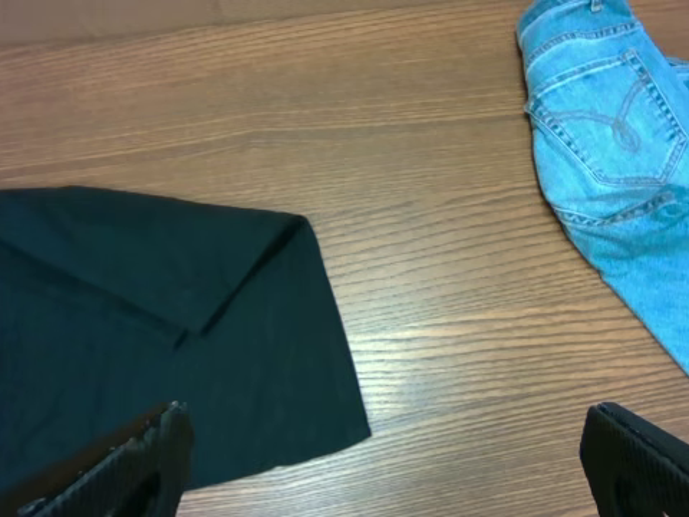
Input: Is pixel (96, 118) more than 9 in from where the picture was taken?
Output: yep
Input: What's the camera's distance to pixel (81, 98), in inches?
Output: From the lens, pixel (81, 98) is about 20.5 in away.
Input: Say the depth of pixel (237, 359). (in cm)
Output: The distance between the lens and pixel (237, 359) is 40.8 cm.
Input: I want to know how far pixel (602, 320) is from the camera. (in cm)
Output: The estimated depth of pixel (602, 320) from the camera is 39.4 cm.
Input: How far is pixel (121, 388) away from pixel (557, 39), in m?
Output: The actual distance between pixel (121, 388) and pixel (557, 39) is close to 0.522 m.
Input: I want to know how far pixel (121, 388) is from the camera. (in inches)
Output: Pixel (121, 388) is at a depth of 16.0 in.
